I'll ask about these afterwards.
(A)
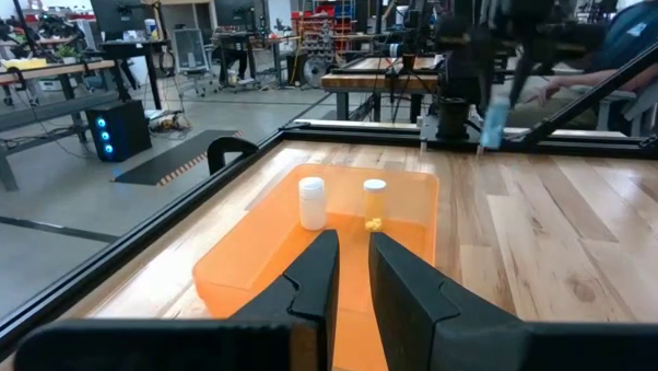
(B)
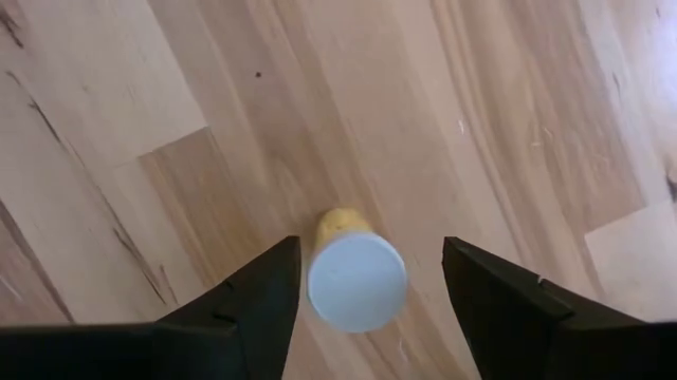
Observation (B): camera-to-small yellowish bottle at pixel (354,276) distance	0.09m
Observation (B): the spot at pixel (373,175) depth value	0.15m
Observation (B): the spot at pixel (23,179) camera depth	0.14m
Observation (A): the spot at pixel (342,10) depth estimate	4.18m
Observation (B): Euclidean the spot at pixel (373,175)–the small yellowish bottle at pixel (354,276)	0.07m
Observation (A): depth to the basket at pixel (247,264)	0.37m
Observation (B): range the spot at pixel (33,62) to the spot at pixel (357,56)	0.13m
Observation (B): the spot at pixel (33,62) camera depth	0.13m
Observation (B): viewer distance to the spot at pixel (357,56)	0.14m
